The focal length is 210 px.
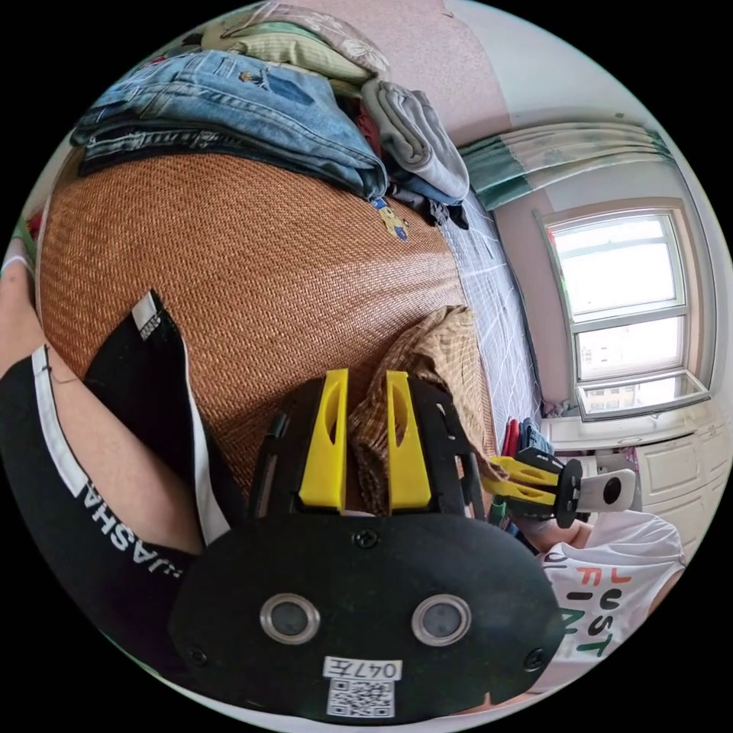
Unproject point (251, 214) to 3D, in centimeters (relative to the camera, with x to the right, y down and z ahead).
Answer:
(-10.5, -14.2, 14.5)

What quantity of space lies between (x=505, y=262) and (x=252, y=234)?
74.97 inches

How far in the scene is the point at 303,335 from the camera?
0.603 feet

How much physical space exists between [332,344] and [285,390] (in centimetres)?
6.5

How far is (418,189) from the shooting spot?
31.9 centimetres

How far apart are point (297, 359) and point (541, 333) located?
2.26 metres

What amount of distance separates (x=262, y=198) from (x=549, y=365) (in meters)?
2.47

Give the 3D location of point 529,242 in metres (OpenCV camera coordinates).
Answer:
(1.381, -1.105, 1.322)

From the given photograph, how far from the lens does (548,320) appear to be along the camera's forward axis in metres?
1.53

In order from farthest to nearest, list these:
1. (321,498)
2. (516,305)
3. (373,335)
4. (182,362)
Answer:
(516,305), (373,335), (182,362), (321,498)

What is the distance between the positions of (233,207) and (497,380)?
0.86m

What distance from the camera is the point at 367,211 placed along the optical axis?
268 mm

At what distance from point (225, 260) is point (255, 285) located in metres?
0.03

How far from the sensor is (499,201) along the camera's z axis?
115.8 centimetres

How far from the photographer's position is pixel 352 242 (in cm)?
23.5

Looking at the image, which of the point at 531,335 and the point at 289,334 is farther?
the point at 531,335

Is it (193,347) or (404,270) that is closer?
(193,347)

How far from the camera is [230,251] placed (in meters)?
0.14

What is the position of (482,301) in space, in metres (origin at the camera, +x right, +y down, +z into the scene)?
(0.391, -0.241, 0.654)

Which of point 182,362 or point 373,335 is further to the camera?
point 373,335

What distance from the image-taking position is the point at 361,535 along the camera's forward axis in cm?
4.7

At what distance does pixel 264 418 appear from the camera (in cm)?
15.3

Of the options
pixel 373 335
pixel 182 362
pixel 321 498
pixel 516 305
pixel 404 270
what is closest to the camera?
pixel 321 498
